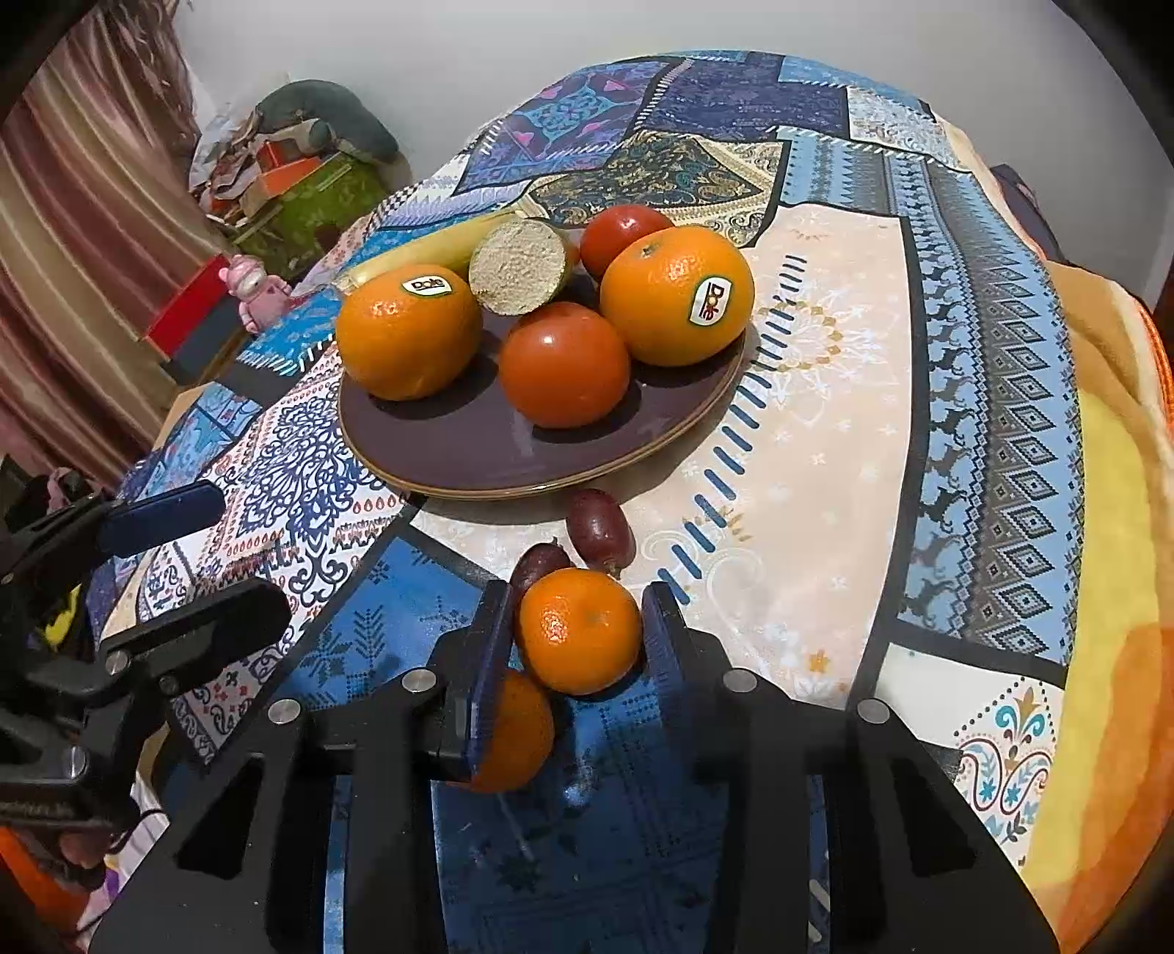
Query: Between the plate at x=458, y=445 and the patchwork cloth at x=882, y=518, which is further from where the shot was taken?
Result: It would be the plate.
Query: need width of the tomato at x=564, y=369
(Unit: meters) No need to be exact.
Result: Best guess: 0.04 m.
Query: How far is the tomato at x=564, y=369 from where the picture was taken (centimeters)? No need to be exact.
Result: 15 cm, roughly.
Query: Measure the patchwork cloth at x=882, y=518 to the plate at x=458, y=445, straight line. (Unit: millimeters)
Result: About 158 mm apart.
